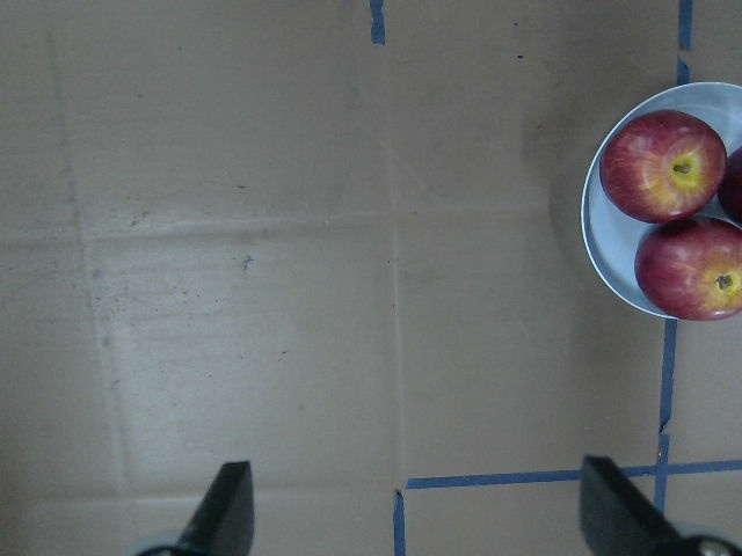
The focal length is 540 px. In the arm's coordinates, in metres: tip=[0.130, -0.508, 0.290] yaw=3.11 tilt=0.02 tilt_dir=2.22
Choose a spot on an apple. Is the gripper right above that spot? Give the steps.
Apple: at (663, 162)
Spot straight below the gripper: (385, 306)
Gap right in the image ≈ 0.186 m
Gap up in the image ≈ 0.107 m
Image right, in the arm's axes = (cos(yaw), sin(yaw)) = (cos(3.11), sin(3.11)) = (-1.000, 0.032)
Image up, in the arm's axes = (-sin(yaw), cos(yaw)) = (-0.032, -1.000)
Move = gap right × image right + gap up × image up = 0.186 × (-1.000, 0.032) + 0.107 × (-0.032, -1.000) = (-0.189, -0.101) m
Target = tip + move = (0.130, -0.508) + (-0.189, -0.101) = (-0.059, -0.609) m
Length of the move = √((-0.189)² + (-0.101)²) = 0.214 m
Lined up (within 0.02 m)? 0.214 ≥ 0.02, so no
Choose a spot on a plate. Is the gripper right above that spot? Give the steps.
Plate: at (611, 234)
Spot straight below the gripper: (385, 306)
Gap right in the image ≈ 0.182 m
Gap up in the image ≈ 0.057 m
Image right, in the arm's axes = (cos(yaw), sin(yaw)) = (cos(3.11), sin(3.11)) = (-1.000, 0.032)
Image up, in the arm's axes = (-sin(yaw), cos(yaw)) = (-0.032, -1.000)
Move = gap right × image right + gap up × image up = 0.182 × (-1.000, 0.032) + 0.057 × (-0.032, -1.000) = (-0.184, -0.051) m
Target = tip + move = (0.130, -0.508) + (-0.184, -0.051) = (-0.054, -0.559) m
Length of the move = √((-0.184)² + (-0.051)²) = 0.191 m
Lined up (within 0.02 m)? 0.191 ≥ 0.02, so no
